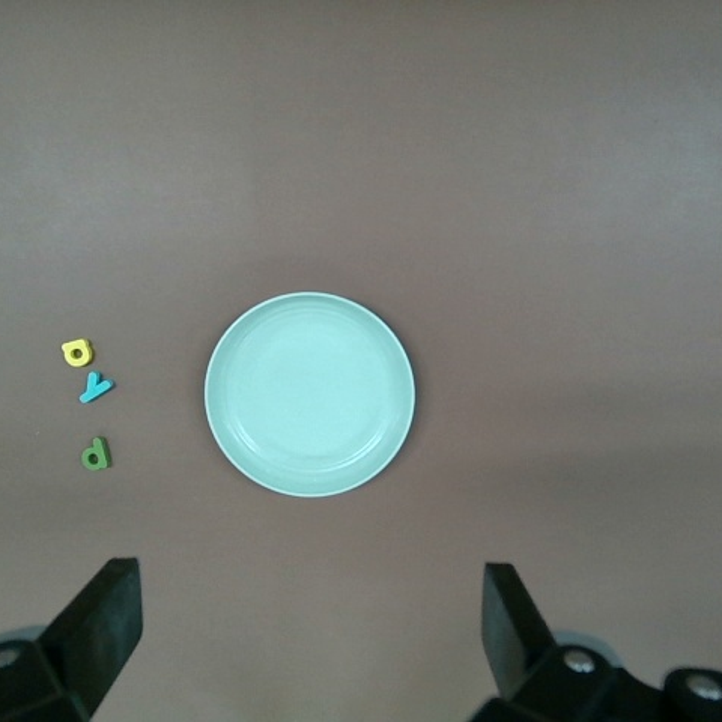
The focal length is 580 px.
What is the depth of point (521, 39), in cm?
52.0
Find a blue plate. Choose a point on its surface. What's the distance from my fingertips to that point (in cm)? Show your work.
Where the fingertips would meet: pixel (317, 575), depth: about 16.4 cm
Blue plate: pixel (310, 384), depth: about 56.9 cm
Ahead = object depth - fingertip depth = 56.9 - 16.4 = 40.5 cm
Right of the fingertips: about -3.3 cm
Down from the fingertips: about -3.9 cm
Straight-line distance = sqrt(ahead^2 + right^2 + down^2) = sqrt(40.5^2 + (-3.3)^2 + (-3.9)^2) = 40.8 cm
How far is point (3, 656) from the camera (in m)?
0.10
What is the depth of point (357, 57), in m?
0.52
